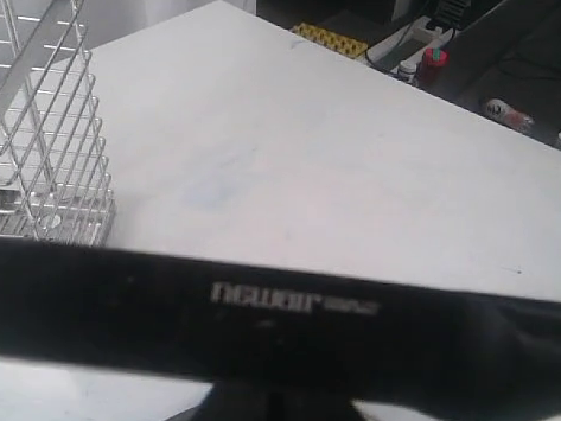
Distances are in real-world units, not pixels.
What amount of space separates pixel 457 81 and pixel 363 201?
2238 mm

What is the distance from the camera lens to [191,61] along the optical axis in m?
0.74

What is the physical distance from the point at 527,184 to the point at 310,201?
0.23m

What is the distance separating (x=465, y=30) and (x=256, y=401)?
327.8 cm

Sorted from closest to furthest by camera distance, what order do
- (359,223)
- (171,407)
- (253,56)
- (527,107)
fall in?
(171,407)
(359,223)
(253,56)
(527,107)

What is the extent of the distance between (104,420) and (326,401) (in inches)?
12.54

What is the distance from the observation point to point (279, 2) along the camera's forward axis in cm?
310.3

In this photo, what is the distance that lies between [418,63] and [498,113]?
0.42m

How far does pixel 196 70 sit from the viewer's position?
71.9 cm

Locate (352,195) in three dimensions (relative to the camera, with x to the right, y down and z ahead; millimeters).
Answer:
(70, -15, 562)

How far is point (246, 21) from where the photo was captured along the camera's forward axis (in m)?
0.85

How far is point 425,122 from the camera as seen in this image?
68.1 cm

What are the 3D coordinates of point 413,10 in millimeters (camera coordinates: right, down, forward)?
(688, -1040, 3066)

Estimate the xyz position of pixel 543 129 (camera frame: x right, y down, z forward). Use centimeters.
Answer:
(103.9, -31.9, 234.8)

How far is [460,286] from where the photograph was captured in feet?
1.60

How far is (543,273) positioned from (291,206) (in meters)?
0.23

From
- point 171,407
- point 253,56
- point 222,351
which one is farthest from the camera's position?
point 253,56

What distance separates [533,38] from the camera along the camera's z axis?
304.0 cm

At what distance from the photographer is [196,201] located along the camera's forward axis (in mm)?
531

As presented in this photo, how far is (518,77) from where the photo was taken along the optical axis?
2.69 meters

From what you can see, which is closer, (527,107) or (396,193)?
(396,193)

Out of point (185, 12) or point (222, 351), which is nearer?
point (222, 351)
